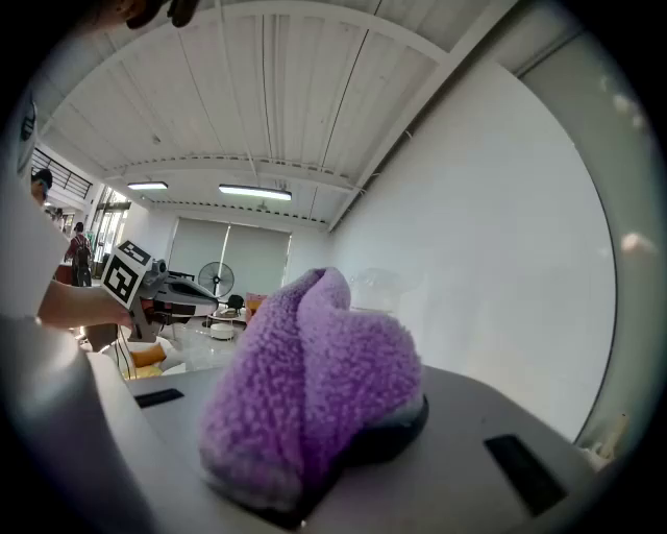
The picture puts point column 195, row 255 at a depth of 3.35 m.
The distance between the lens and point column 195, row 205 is 3.22 m.
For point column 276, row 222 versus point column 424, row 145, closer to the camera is point column 424, row 145.
